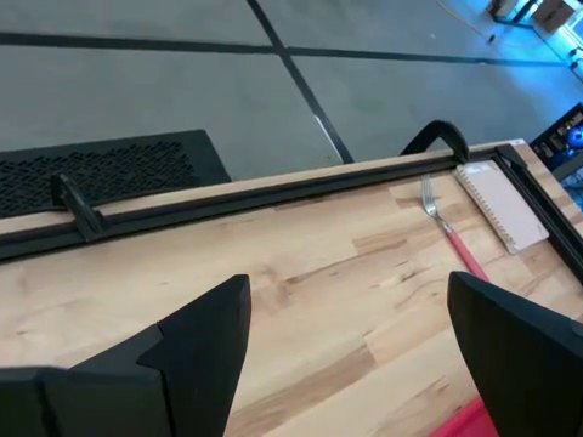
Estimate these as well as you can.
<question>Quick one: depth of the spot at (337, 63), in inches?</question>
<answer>roughly 97.1 inches</answer>
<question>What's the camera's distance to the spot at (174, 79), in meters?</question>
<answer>roughly 1.838 meters</answer>
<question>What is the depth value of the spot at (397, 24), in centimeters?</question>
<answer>roughly 317.6 centimeters</answer>
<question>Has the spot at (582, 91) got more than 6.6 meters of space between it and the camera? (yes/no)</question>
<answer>no</answer>
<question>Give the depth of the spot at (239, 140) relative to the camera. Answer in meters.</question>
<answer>roughly 1.782 meters</answer>
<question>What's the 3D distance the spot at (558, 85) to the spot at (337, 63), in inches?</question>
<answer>roughly 117.2 inches</answer>
